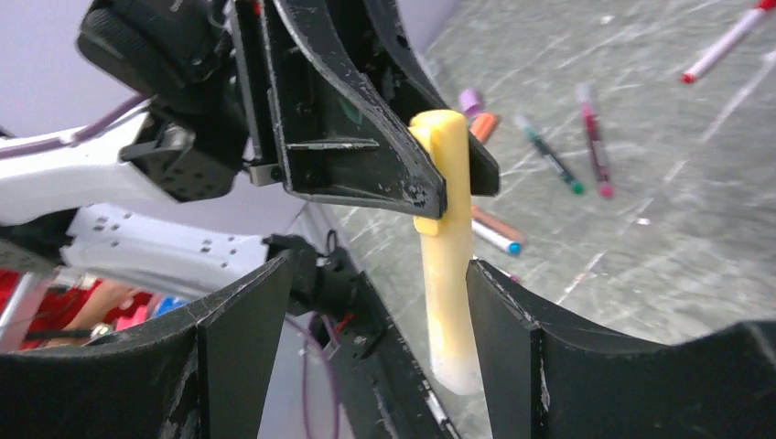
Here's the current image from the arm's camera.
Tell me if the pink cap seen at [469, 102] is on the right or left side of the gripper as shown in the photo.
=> right
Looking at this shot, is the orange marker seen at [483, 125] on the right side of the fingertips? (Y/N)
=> Y
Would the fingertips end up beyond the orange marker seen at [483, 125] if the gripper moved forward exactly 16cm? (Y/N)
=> N
